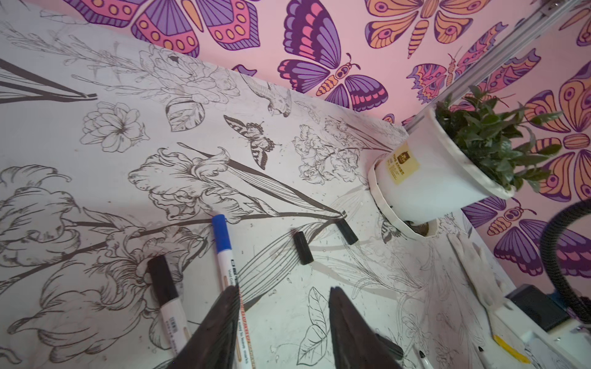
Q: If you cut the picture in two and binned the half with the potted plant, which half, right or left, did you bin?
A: right
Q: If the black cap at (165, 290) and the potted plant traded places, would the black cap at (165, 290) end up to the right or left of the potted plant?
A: right
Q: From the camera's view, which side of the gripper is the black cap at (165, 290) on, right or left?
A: left
